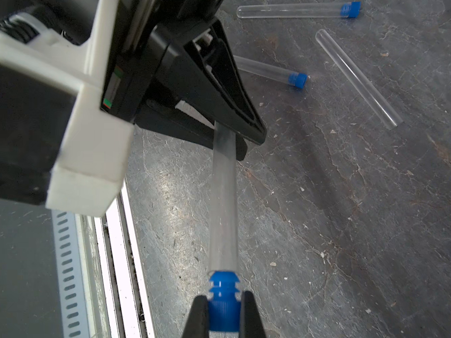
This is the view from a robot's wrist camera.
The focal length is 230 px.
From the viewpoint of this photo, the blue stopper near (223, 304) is 9 centimeters away.
